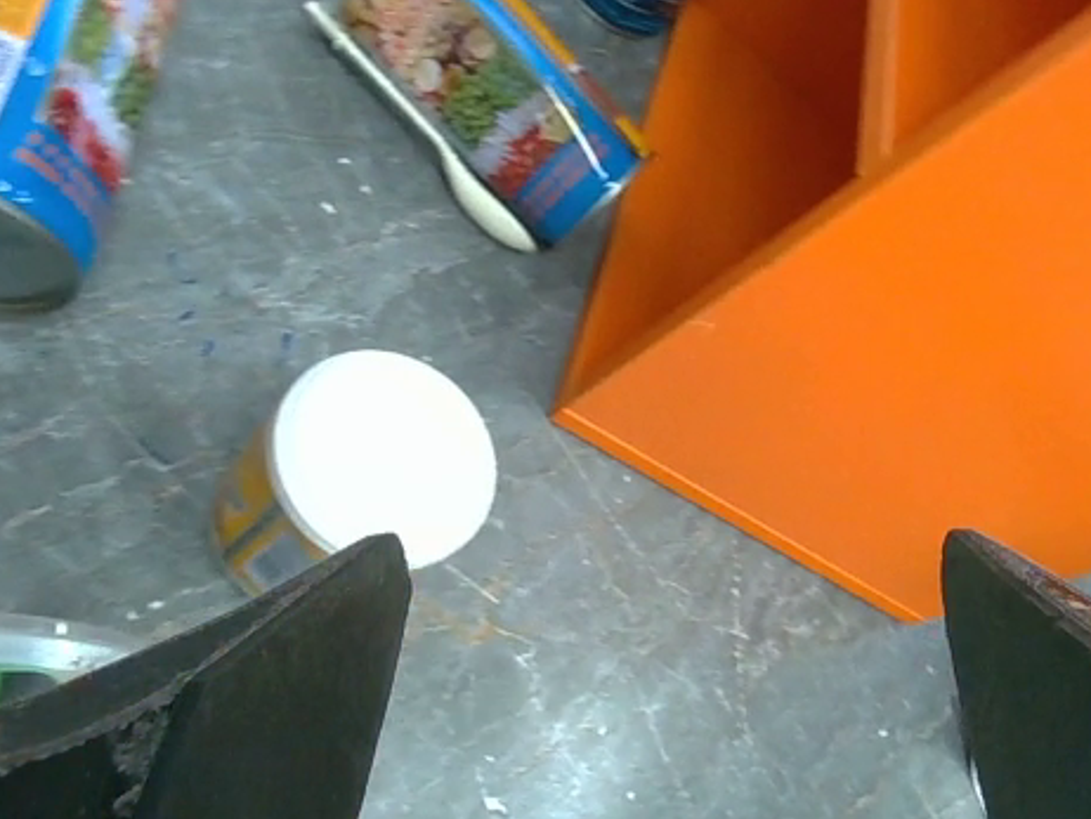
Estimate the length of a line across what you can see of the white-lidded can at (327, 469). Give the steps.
True size ≈ 8.1 cm
Edge pixels: (223, 485), (492, 444)
Size in pixels = √((492 − 223)² + (485 − 444)²) = 272 px
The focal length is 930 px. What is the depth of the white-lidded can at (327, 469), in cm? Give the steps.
Distance from the camera = focal length × true size / size in pixels = 930 × 8.1 / 272 = 27.7 cm
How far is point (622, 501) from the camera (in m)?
0.41
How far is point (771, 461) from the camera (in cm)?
40.0
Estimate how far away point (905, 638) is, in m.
0.51
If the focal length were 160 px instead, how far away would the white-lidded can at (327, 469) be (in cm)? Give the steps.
Distance from the camera = focal length × true size / size in pixels = 160 × 8.1 / 272 = 4.8 cm
